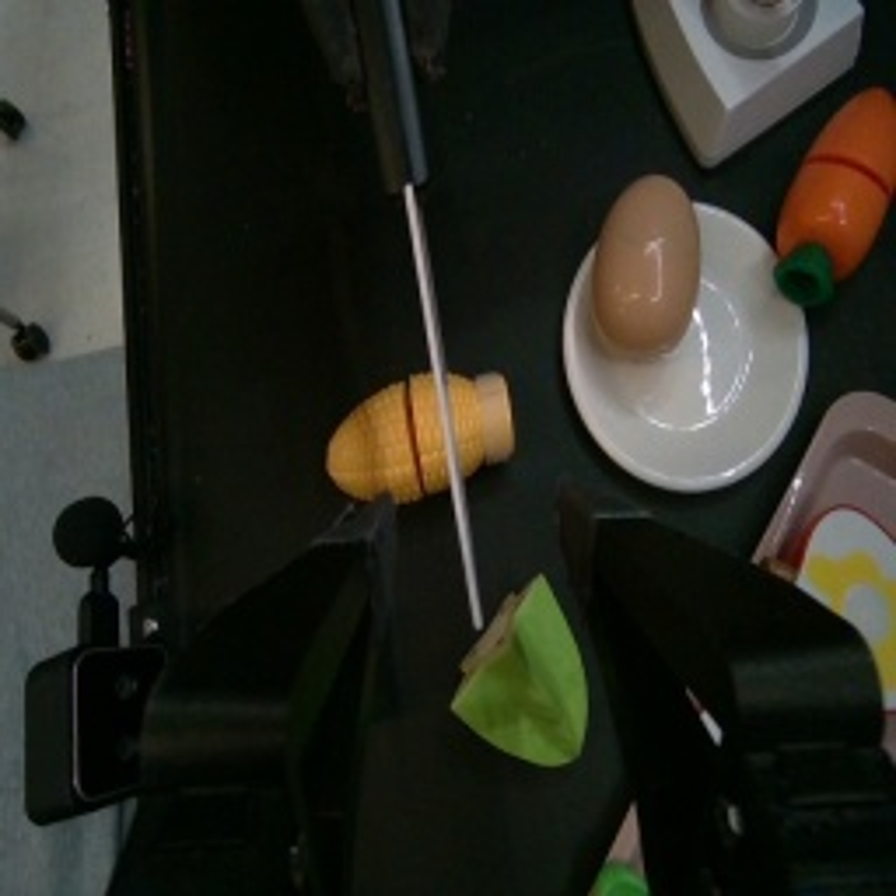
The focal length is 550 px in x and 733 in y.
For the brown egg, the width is 4 cm.
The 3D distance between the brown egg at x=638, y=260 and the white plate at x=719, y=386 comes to 6 cm.
